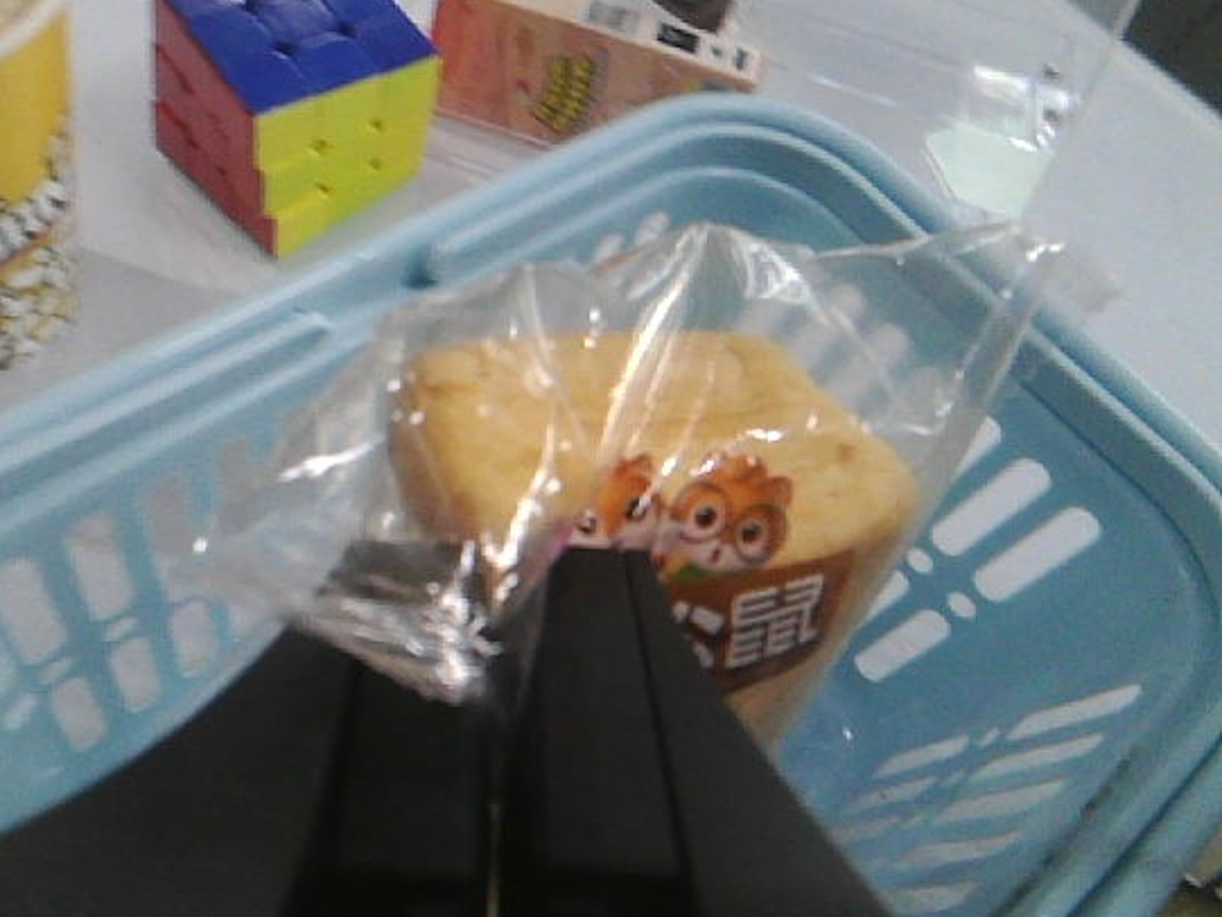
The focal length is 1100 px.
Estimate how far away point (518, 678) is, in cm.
9.3
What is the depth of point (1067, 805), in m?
0.258
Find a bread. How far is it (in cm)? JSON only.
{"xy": [568, 434], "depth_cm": 12.3}
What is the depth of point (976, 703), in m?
0.354
